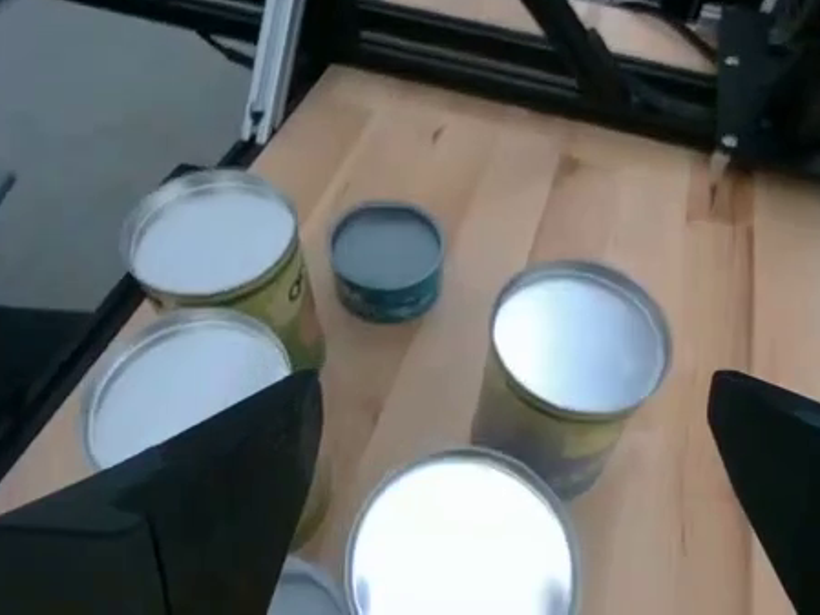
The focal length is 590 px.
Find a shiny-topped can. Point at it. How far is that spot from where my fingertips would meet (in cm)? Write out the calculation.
Where the fingertips would meet: at (527, 390), depth ≈ 10.9 cm
Shiny-topped can: at (462, 544), depth ≈ 17.3 cm
Forward = object depth - fingertip depth = 17.3 - 10.9 = 6.4 cm
Right of the fingertips ≈ -1.3 cm
Down from the fingertips ≈ 5.7 cm
Total distance = √(forward² + right² + down²) = √(6.4² + (-1.3)² + 5.7²) = 8.7 cm
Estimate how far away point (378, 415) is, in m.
0.298
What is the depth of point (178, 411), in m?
0.193
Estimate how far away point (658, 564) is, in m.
0.263
